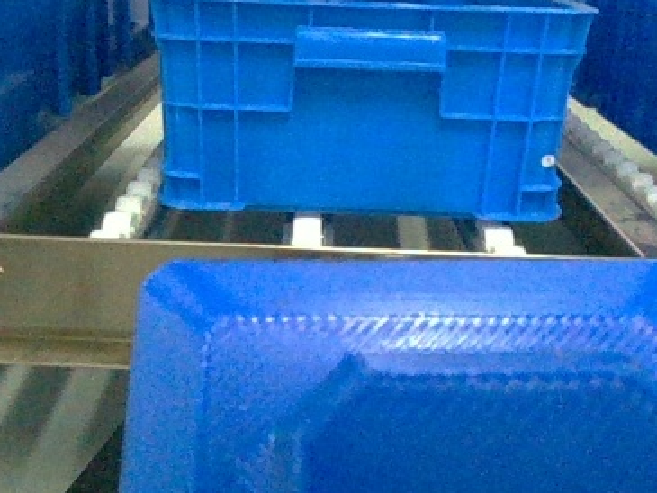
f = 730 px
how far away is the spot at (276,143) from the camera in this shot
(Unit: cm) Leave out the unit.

53.9

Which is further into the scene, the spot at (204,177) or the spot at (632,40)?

spot at (632,40)

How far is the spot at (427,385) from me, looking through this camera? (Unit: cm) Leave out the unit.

6.7

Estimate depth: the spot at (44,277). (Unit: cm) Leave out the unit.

47.3

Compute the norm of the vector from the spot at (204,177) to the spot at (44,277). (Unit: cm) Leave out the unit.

13.9

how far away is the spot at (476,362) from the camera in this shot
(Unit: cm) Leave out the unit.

6.9

